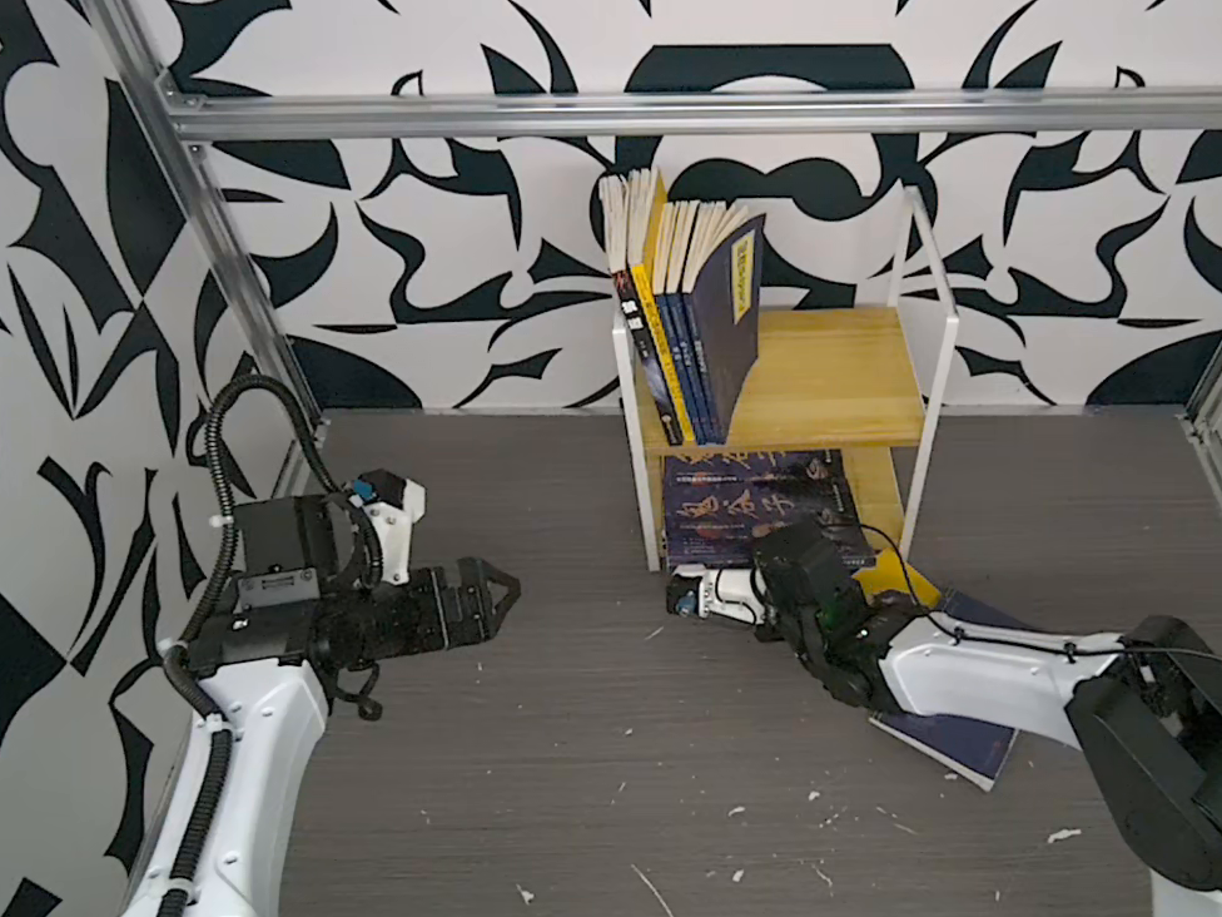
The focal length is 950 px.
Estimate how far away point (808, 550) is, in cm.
72.9
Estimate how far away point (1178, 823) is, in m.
0.505
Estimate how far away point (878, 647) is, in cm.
69.6
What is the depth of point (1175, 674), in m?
0.564
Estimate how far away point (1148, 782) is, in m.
0.504
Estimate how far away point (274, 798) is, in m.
0.499
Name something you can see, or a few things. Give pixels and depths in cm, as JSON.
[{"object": "blue book", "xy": [690, 254], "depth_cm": 82.2}, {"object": "large yellow book", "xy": [644, 273], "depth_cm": 77.8}, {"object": "black standing book on shelf", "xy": [621, 238], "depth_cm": 79.2}]
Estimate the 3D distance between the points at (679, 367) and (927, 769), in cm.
45.5
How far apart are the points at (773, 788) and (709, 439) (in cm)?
34.4
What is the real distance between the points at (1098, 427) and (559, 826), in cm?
86.2
